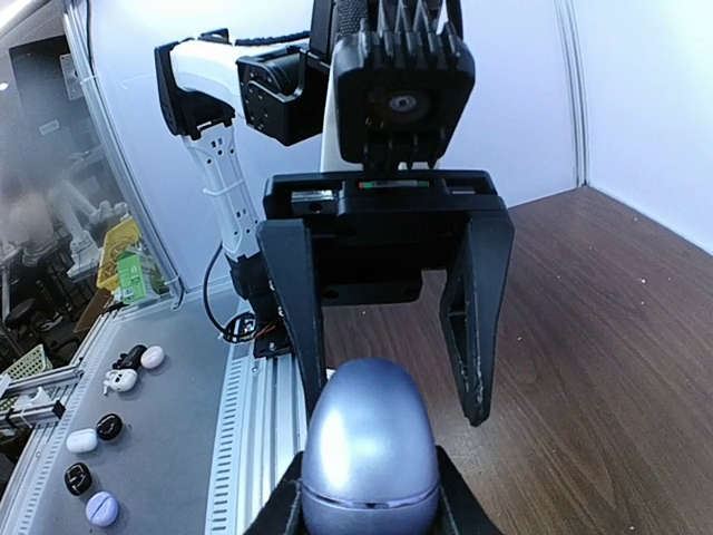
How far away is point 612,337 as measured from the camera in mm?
410

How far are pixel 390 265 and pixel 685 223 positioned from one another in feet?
2.320

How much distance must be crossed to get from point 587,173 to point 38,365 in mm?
1575

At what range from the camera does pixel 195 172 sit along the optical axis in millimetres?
704

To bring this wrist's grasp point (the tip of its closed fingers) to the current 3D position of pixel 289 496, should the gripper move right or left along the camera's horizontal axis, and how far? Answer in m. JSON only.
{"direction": "left", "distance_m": 0.017}

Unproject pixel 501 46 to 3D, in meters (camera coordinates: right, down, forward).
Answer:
(0.299, -0.465, 0.675)

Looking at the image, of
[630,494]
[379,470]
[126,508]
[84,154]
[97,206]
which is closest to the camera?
[379,470]

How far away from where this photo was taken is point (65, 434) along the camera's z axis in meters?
0.474

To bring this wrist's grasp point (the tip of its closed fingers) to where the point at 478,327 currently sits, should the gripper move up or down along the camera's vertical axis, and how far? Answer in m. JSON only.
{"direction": "up", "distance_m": 0.033}

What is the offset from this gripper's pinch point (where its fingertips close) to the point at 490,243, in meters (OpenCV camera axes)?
(0.047, -0.063, 0.044)

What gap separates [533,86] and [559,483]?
779mm

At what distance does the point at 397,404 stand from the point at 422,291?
0.531 metres

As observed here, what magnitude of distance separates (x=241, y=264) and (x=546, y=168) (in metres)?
0.730

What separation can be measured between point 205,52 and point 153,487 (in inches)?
19.79

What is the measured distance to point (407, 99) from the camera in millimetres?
90

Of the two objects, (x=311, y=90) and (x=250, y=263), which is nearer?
(x=311, y=90)

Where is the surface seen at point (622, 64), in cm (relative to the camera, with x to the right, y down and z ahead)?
(52.6, -40.5, 56.1)

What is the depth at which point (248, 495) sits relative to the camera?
1.151ft

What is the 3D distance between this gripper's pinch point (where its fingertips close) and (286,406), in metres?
0.402

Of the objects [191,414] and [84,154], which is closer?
[191,414]

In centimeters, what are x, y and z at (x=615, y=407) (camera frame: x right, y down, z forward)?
(27.7, 15.5, 32.7)

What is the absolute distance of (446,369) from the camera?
0.454 metres

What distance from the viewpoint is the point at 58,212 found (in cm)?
105.6

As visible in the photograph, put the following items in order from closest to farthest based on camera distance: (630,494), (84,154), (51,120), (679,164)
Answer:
(630,494) → (679,164) → (51,120) → (84,154)

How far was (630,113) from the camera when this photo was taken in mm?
601

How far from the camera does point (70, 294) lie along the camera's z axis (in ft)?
8.733
